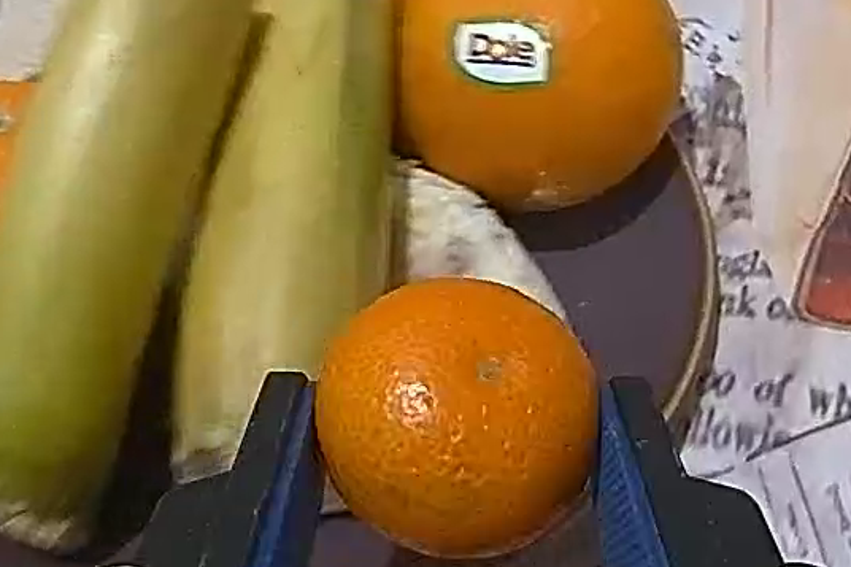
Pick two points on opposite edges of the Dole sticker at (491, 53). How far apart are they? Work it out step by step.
Actual size ≈ 2.0 cm
Edge pixels: (453, 53), (550, 53)
Size in the image = 550 - 453 = 97 px
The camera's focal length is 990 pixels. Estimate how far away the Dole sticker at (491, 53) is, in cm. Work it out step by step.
Distance from the camera = focal length · actual size / size in the image = 990 · 2.0 / 97 = 20.4 cm
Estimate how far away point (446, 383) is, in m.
0.106
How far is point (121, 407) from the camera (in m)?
0.161
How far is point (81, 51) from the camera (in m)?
0.169
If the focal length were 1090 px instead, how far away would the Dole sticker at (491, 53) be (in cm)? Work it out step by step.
Distance from the camera = focal length · actual size / size in the image = 1090 · 2.0 / 97 = 22.5 cm
